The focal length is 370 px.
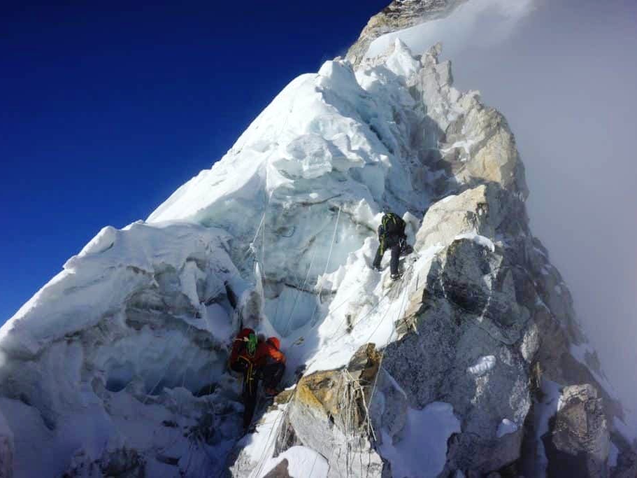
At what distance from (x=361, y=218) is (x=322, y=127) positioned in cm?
438

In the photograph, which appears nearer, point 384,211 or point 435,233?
point 435,233

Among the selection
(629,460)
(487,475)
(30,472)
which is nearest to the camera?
(30,472)

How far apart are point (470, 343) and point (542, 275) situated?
11.7m

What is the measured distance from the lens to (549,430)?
689cm

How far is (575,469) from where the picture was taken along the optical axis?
671 centimetres

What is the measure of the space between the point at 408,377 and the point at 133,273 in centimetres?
530

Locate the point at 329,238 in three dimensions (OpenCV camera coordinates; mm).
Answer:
(312, -18, 10058)

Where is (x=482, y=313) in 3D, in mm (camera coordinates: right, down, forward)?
(3091, 1406, 6875)

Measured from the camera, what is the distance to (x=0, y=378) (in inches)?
211

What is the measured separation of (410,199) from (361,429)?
36.3 feet

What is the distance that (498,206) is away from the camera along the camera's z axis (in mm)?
14395

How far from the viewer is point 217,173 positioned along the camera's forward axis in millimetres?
11568

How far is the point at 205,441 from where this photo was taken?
6.61 m

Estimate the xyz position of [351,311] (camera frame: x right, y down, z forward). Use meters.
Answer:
(0.67, 1.47, 7.51)

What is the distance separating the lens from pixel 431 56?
2552 centimetres

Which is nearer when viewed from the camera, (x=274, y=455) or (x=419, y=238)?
(x=274, y=455)

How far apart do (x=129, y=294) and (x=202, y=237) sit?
1968 millimetres

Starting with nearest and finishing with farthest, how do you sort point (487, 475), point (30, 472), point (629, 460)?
point (30, 472), point (487, 475), point (629, 460)

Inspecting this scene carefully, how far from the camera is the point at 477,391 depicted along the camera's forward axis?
248 inches

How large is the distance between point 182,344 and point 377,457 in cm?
433

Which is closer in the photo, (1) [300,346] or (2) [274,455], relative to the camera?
(2) [274,455]

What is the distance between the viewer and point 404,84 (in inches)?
917
